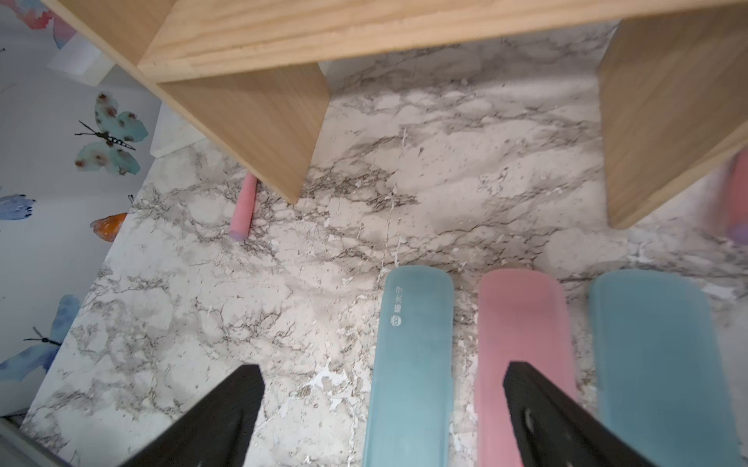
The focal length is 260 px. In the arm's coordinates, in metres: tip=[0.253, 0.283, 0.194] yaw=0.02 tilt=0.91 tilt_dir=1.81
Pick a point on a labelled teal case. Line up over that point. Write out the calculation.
Labelled teal case: at (411, 402)
Going straight down, the gripper lands at: (428, 366)
Gap right in the image ≈ -0.018 m
Gap up in the image ≈ -0.030 m
Image right, in the arm's axes = (cos(yaw), sin(yaw)) = (cos(0.02), sin(0.02)) = (1.000, 0.020)
Image up, in the arm's axes = (-sin(yaw), cos(yaw)) = (-0.020, 1.000)
Move = gap right · image right + gap up · image up = -0.018 · (1.000, 0.020) + (-0.030) · (-0.020, 1.000) = (-0.017, -0.030) m
Target = tip + move = (0.253, 0.283) + (-0.017, -0.030) = (0.236, 0.253) m
Length of the move = √((-0.017)² + (-0.030)²) = 0.034 m
Lined up before moving (within 0.02 m)? 0.034 ≥ 0.02, so no
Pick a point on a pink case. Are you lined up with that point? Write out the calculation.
Pink case: at (523, 313)
Going straight down, the gripper lands at: (428, 366)
Gap right in the image ≈ 0.091 m
Gap up in the image ≈ 0.042 m
Image right, in the arm's axes = (cos(yaw), sin(yaw)) = (cos(0.02), sin(0.02)) = (1.000, 0.020)
Image up, in the arm's axes = (-sin(yaw), cos(yaw)) = (-0.020, 1.000)
Move = gap right · image right + gap up · image up = 0.091 · (1.000, 0.020) + 0.042 · (-0.020, 1.000) = (0.090, 0.044) m
Target = tip + move = (0.253, 0.283) + (0.090, 0.044) = (0.343, 0.327) m
Length of the move = √(0.090² + 0.044²) = 0.100 m
Lined up (within 0.02 m)? 0.100 ≥ 0.02, so no
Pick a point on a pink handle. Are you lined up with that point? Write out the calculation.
Pink handle: at (245, 203)
Going straight down, the gripper lands at: (428, 366)
Gap right in the image ≈ -0.255 m
Gap up in the image ≈ 0.202 m
Image right, in the arm's axes = (cos(yaw), sin(yaw)) = (cos(0.02), sin(0.02)) = (1.000, 0.020)
Image up, in the arm's axes = (-sin(yaw), cos(yaw)) = (-0.020, 1.000)
Move = gap right · image right + gap up · image up = -0.255 · (1.000, 0.020) + 0.202 · (-0.020, 1.000) = (-0.259, 0.197) m
Target = tip + move = (0.253, 0.283) + (-0.259, 0.197) = (-0.006, 0.480) m
Length of the move = √((-0.259)² + 0.197²) = 0.325 m
Lined up (within 0.02 m)? 0.325 ≥ 0.02, so no
